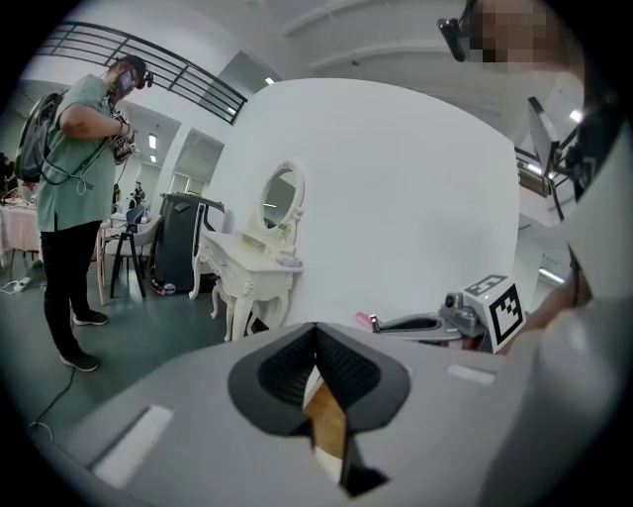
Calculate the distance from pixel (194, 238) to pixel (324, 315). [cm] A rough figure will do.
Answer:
150 cm
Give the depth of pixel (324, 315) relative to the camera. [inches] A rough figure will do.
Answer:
39 in
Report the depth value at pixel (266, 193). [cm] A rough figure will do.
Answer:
141 cm
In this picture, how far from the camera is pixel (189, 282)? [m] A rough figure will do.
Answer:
1.36 m
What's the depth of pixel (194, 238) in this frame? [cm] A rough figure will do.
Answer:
132 cm
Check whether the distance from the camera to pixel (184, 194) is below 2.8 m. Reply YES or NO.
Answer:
YES
